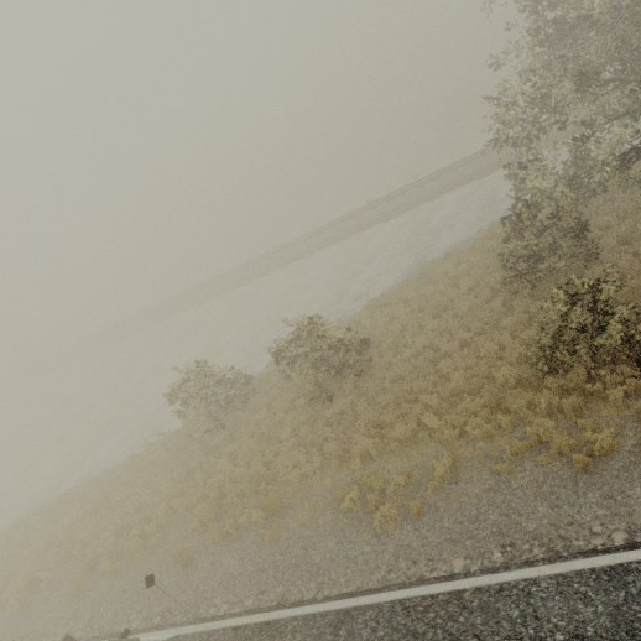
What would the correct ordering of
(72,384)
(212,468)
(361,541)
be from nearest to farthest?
(361,541) < (212,468) < (72,384)

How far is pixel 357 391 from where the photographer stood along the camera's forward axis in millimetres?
14375

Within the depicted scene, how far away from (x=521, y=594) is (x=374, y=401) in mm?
7420

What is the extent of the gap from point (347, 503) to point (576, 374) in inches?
261

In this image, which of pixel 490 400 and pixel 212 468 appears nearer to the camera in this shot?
pixel 490 400

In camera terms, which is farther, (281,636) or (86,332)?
(86,332)

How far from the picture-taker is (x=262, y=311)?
29.3 meters

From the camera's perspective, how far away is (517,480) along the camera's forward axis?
28.3 ft

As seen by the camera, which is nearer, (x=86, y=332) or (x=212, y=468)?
(x=212, y=468)

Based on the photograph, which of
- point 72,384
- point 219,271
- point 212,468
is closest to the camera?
point 212,468

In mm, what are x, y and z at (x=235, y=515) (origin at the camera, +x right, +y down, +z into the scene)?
(-2446, 5713, 11982)

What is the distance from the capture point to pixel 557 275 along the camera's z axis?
545 inches

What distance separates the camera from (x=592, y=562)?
6.61 meters

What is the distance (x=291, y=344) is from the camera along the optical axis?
1389cm

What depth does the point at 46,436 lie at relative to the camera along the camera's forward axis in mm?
30801

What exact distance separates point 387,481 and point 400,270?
14113 mm

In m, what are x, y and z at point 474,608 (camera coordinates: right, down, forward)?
(2.78, 5.14, 7.01)

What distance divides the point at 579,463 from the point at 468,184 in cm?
2564

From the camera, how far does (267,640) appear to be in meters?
8.58
